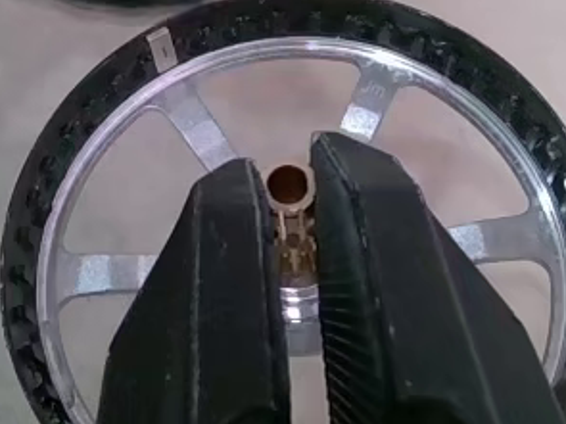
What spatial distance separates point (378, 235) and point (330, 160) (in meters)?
0.019

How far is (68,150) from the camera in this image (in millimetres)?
115

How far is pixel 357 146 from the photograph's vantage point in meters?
0.094

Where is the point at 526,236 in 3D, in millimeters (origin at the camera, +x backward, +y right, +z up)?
(-120, 37, -4)

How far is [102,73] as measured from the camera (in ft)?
0.382

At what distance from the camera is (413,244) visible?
7.2 centimetres

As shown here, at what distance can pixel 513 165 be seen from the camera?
0.393ft

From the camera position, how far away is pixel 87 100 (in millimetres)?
116

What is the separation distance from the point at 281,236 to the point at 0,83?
0.146 meters

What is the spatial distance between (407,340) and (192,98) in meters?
0.068

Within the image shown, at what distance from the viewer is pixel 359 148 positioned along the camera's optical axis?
3.68 inches

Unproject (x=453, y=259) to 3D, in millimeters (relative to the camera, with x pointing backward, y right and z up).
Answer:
(-73, 16, -4)

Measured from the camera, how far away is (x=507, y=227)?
0.397 feet

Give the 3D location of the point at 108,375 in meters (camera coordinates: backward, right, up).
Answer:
(-0.066, -0.015, -0.014)

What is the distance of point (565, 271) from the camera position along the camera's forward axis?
0.387ft

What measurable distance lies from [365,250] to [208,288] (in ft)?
0.049

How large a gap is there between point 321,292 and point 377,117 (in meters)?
0.049

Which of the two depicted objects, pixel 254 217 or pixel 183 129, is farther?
pixel 183 129

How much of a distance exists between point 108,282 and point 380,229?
57mm
